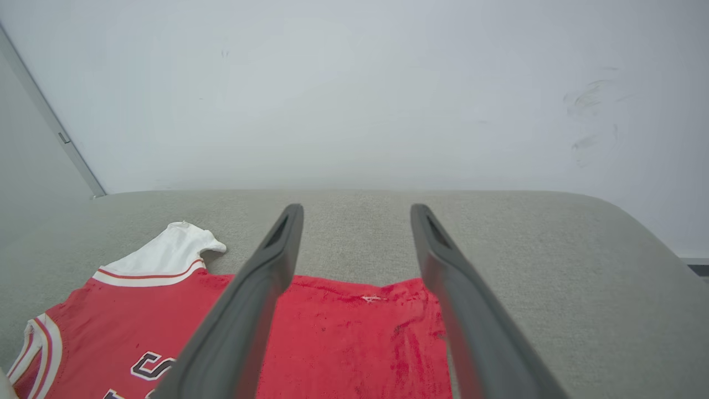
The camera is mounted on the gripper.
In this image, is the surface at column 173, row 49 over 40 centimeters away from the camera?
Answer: Yep
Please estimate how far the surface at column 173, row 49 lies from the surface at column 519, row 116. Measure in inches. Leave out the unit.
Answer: 30.7
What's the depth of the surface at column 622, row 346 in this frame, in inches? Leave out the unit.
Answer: 8.8
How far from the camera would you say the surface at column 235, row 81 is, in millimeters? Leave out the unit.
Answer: 627
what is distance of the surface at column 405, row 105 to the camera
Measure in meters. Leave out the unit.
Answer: 0.580
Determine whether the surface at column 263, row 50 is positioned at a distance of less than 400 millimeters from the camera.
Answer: Nope
